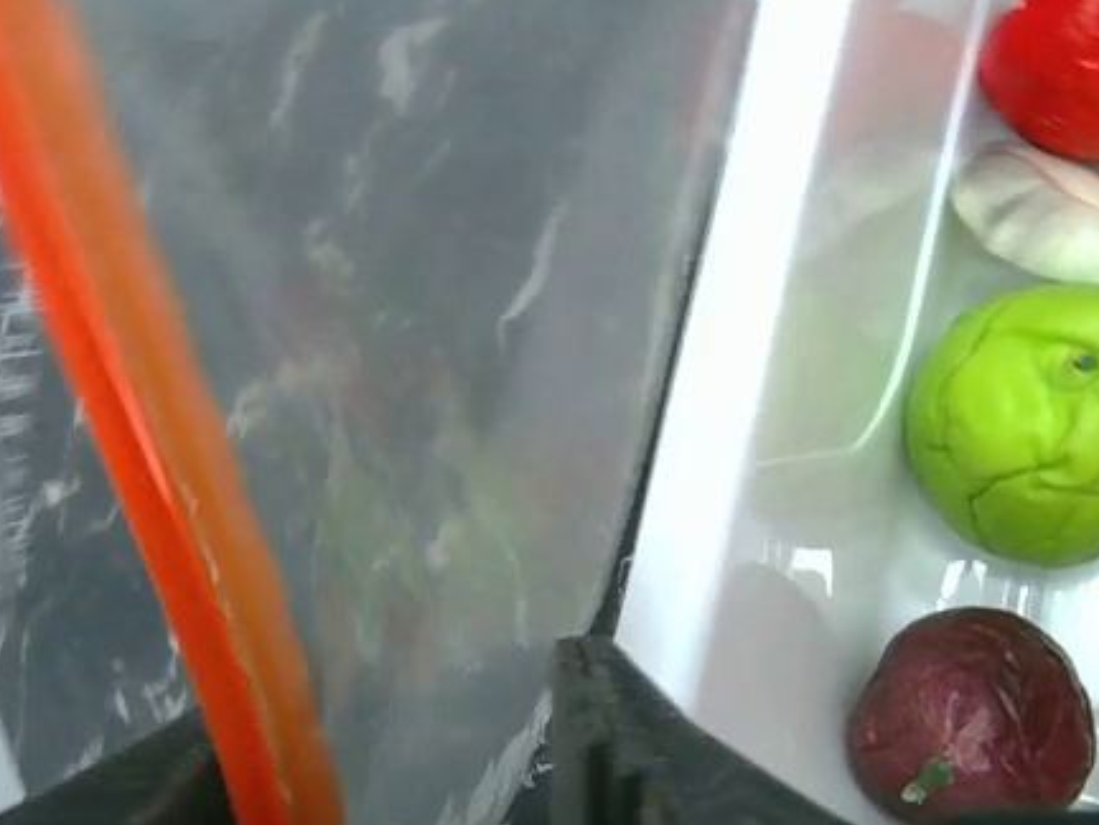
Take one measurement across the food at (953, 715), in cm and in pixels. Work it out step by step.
Physical size ≈ 5.4 cm
Endpoints: (847, 730), (1086, 697)
Size in pixels = √((1086 - 847)² + (730 - 697)²) = 241 px
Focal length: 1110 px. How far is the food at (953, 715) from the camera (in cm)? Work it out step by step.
Depth = focal length × physical size / size in pixels = 1110 × 5.4 / 241 = 24.9 cm
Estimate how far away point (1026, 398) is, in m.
0.247
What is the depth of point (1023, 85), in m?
0.282
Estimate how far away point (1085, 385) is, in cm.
24.2
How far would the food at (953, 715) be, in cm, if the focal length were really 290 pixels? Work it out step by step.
Depth = focal length × physical size / size in pixels = 290 × 5.4 / 241 = 6.5 cm
